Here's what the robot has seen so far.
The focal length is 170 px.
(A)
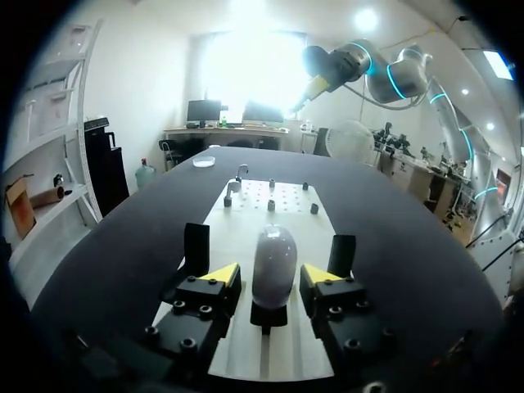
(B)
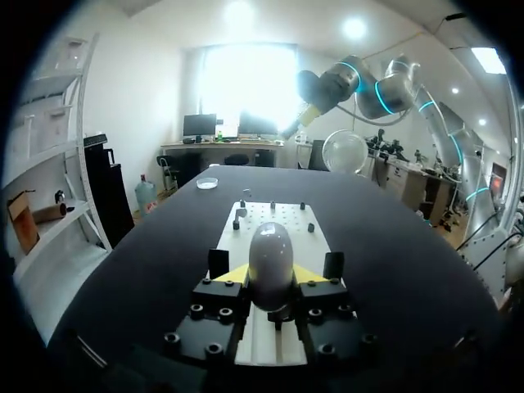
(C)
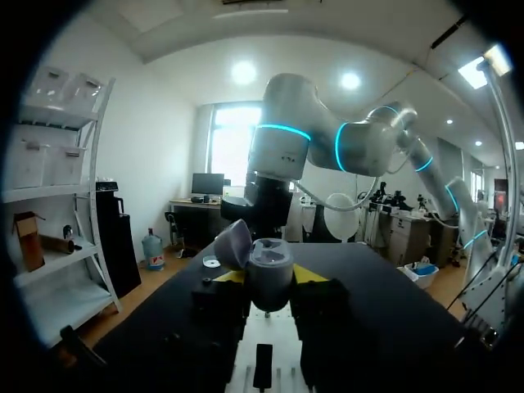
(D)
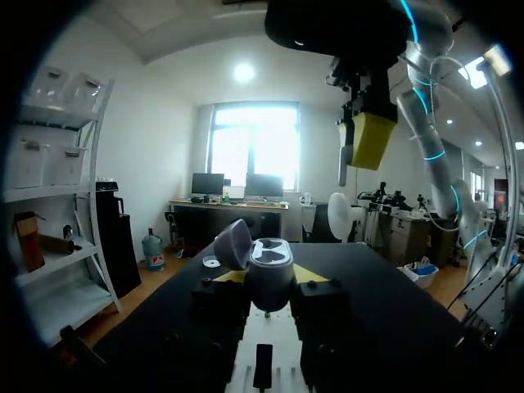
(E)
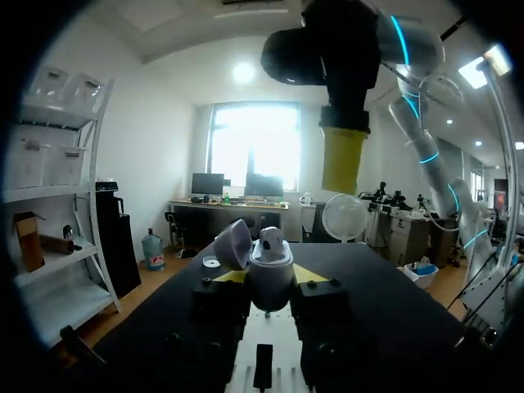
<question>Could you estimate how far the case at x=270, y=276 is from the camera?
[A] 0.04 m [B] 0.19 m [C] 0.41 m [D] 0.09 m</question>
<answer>D</answer>
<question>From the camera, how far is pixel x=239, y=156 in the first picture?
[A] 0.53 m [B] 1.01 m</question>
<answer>A</answer>
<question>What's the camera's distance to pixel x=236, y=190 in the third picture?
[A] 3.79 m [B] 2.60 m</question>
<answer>B</answer>
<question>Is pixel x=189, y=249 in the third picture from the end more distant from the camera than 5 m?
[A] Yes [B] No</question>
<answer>B</answer>
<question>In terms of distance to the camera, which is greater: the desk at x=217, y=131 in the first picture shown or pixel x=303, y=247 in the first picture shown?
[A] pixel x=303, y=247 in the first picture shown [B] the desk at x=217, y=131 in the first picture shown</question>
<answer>B</answer>
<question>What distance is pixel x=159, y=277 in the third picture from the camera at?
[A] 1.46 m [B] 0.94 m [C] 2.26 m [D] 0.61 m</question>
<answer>A</answer>
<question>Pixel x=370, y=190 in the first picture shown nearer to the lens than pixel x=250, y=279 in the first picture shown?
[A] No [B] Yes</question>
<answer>A</answer>
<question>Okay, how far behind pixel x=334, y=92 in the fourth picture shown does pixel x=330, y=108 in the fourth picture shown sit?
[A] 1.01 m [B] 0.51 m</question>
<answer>B</answer>
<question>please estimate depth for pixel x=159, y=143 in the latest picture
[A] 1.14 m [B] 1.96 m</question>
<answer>B</answer>
